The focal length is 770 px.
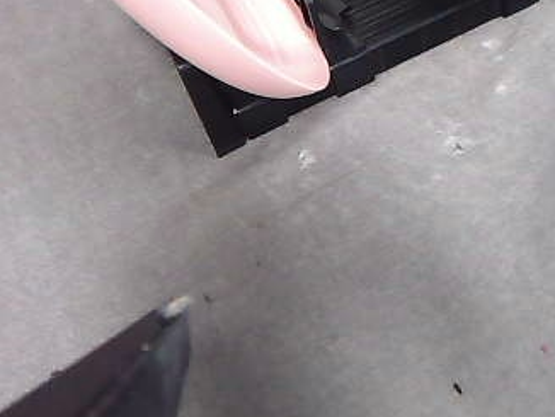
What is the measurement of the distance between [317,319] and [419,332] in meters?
0.05

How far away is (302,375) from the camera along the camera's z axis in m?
0.35

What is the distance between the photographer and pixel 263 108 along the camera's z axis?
15.52 inches

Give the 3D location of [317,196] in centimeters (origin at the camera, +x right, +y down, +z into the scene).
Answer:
(2.0, -0.6, 39.2)

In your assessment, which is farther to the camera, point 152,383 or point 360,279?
point 360,279

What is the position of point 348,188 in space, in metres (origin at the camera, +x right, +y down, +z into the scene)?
(0.035, -0.010, 0.391)

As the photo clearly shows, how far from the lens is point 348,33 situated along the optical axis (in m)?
0.41

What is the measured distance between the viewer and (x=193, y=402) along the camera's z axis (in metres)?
0.36

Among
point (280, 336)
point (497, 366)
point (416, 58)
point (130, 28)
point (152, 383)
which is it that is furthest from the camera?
point (130, 28)

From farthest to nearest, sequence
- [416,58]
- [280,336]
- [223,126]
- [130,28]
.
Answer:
[130,28] > [416,58] > [223,126] > [280,336]

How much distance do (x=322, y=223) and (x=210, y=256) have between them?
56 millimetres

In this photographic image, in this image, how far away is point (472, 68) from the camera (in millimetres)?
409

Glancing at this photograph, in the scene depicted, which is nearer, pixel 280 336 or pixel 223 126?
pixel 280 336

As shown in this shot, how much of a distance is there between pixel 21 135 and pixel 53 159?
0.03 m

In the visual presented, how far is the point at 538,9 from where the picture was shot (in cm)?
41.9

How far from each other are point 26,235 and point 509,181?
0.790 feet

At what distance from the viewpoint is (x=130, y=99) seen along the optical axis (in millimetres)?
434

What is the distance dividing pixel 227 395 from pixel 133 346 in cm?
25.5

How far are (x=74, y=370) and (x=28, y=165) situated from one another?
0.34 metres

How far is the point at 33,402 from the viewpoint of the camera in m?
0.10

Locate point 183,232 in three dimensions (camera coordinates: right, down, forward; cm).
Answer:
(-4.6, 1.1, 39.5)

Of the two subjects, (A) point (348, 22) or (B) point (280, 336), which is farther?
(A) point (348, 22)

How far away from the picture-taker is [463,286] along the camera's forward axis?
0.36 metres
